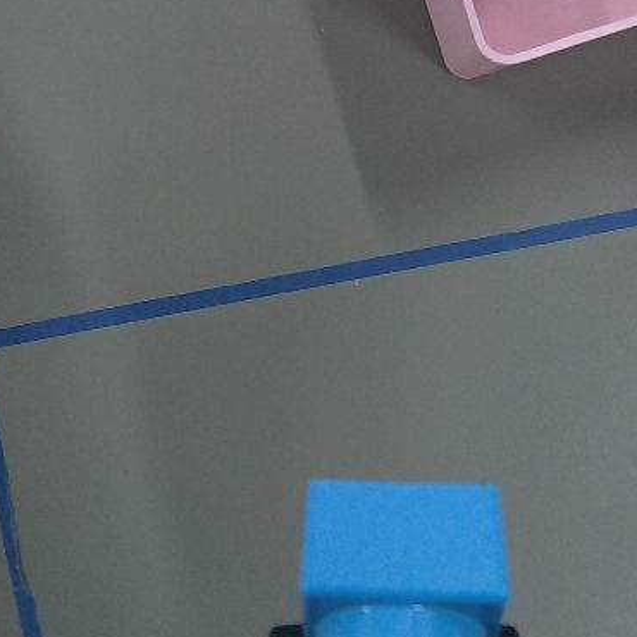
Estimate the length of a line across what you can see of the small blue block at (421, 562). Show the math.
Actual span ≈ 3.5 cm
Endpoints: (303, 562), (507, 562)
Apparent span = 507 - 303 = 204 px
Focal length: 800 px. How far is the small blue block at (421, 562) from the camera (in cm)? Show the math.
Distance = focal length * actual span / apparent span = 800 * 3.5 / 204 = 13.7 cm
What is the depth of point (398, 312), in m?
0.445
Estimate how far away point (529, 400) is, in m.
0.451
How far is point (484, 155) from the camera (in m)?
0.445
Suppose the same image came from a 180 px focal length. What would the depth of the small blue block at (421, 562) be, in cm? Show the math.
Distance = focal length * actual span / apparent span = 180 * 3.5 / 204 = 3.1 cm
